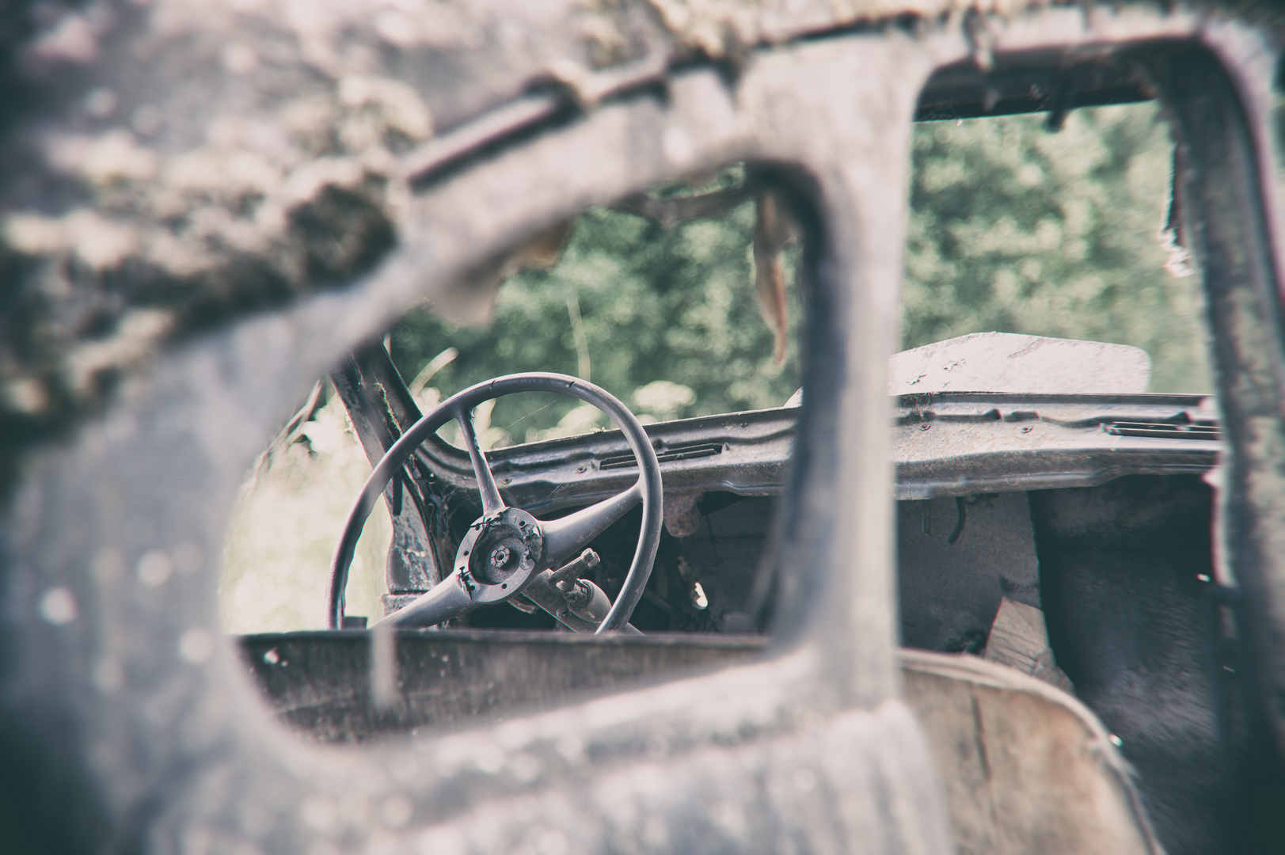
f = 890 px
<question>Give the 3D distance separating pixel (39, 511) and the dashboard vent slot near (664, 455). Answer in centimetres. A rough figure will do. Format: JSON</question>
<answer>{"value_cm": 89}</answer>
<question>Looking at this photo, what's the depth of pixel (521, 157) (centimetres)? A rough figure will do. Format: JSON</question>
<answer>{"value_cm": 44}</answer>
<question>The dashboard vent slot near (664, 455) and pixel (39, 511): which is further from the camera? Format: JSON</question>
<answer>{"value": "dashboard vent slot near (664, 455)"}</answer>
